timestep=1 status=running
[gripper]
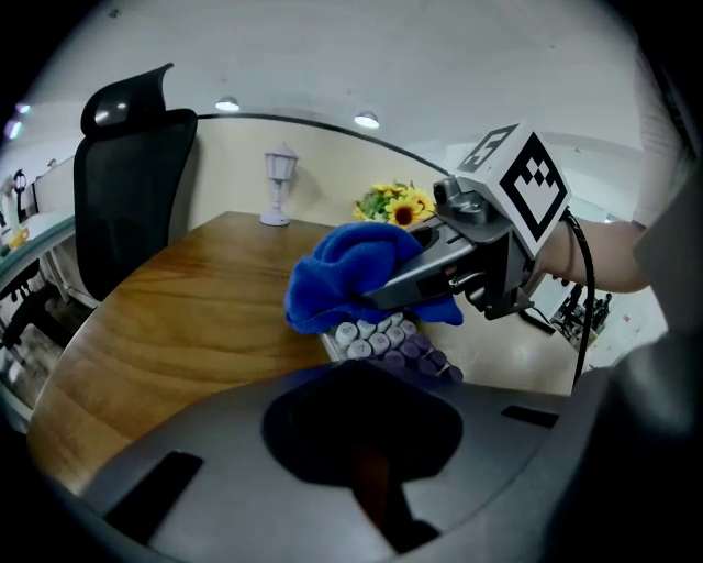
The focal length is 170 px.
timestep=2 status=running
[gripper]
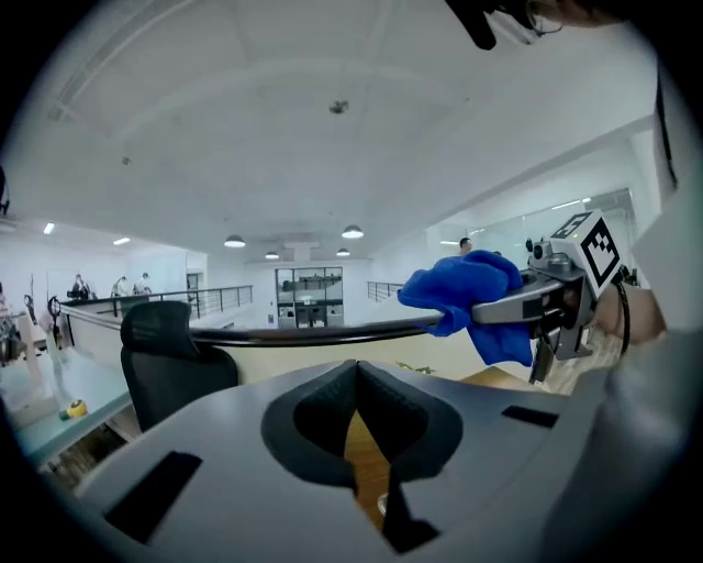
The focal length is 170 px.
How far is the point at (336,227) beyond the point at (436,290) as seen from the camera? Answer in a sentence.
That's about 194.0 in.
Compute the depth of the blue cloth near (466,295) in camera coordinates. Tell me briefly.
Somewhere near 6.0 in.
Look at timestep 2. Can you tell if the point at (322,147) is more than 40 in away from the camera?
yes
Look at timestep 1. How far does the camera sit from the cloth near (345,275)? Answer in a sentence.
I'd estimate 4.7 in.
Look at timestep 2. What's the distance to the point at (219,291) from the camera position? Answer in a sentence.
Its depth is about 168.7 in.
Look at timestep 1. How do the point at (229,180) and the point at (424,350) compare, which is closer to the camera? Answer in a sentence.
That would be the point at (424,350).
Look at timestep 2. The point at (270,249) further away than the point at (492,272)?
yes
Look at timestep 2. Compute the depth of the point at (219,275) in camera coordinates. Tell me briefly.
170.2 in.
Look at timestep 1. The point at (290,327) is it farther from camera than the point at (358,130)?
no
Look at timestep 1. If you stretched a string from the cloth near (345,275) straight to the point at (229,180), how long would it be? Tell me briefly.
~19.2 in
